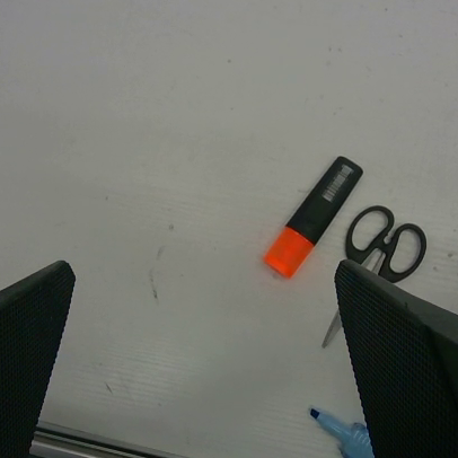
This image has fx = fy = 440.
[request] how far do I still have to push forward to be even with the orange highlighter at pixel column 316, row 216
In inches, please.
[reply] 5.8
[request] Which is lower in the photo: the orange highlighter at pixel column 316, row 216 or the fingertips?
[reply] the fingertips
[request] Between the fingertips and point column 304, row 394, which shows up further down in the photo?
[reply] point column 304, row 394
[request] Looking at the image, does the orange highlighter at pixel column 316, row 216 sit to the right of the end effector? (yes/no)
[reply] yes
